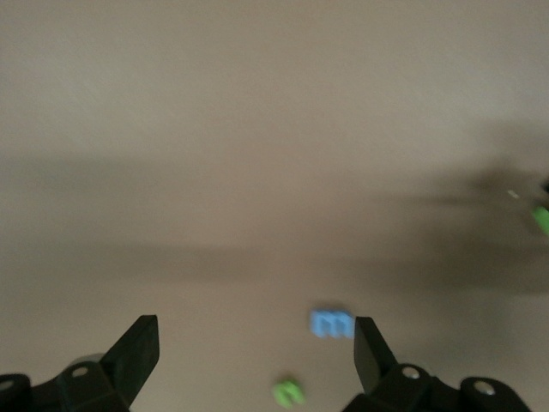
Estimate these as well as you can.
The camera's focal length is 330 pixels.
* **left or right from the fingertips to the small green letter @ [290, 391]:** right
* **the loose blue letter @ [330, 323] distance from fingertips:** 17.1 cm
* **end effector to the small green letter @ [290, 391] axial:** 15.9 cm
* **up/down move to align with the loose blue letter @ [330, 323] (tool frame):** 5.9 cm down
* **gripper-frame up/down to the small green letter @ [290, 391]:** 13.6 cm down
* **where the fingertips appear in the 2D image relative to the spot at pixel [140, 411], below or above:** above
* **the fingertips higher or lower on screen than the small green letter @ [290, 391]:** higher
